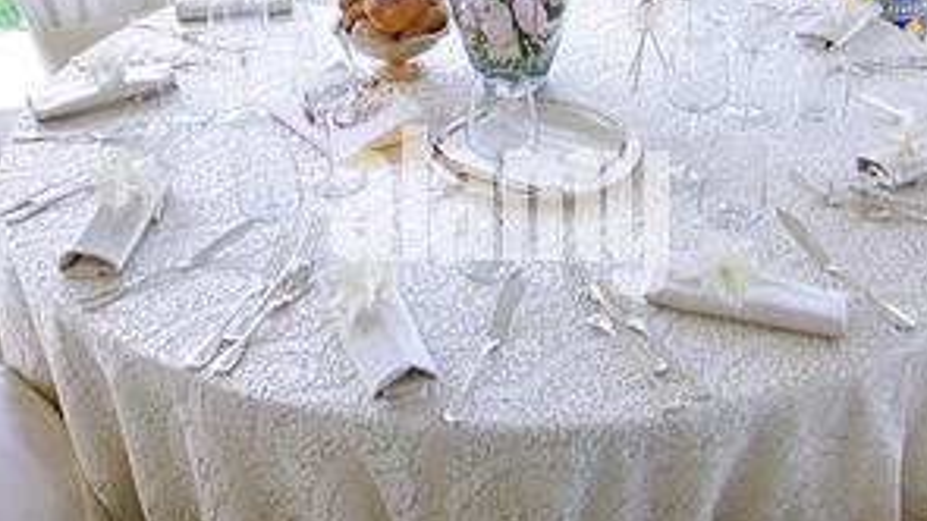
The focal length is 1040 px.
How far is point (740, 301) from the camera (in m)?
1.059
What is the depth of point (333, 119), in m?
1.422
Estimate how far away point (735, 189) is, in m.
1.312
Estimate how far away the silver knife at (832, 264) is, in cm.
116.1
